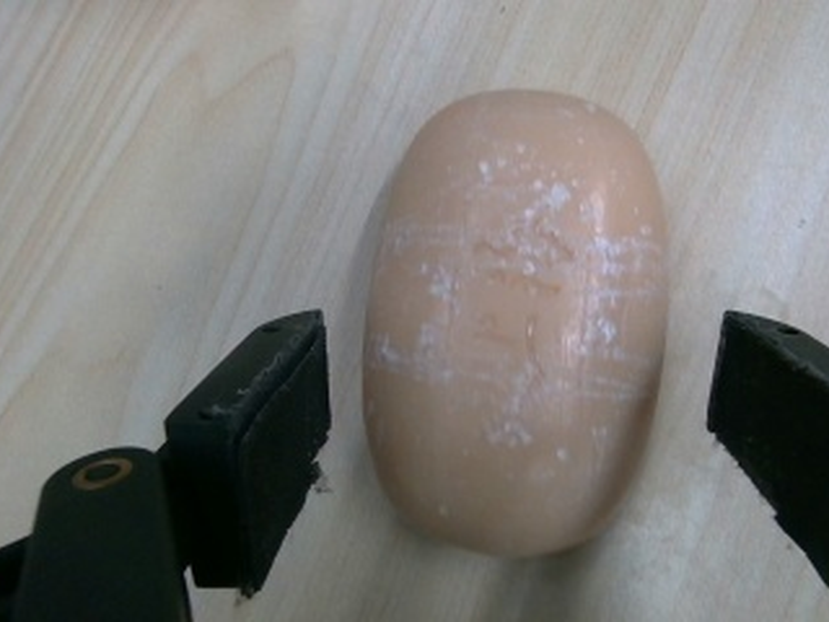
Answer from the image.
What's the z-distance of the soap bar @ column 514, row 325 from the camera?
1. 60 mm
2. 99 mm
2
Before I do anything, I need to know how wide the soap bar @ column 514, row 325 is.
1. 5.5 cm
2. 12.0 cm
1
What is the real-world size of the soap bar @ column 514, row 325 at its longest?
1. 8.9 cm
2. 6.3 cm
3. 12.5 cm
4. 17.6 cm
1
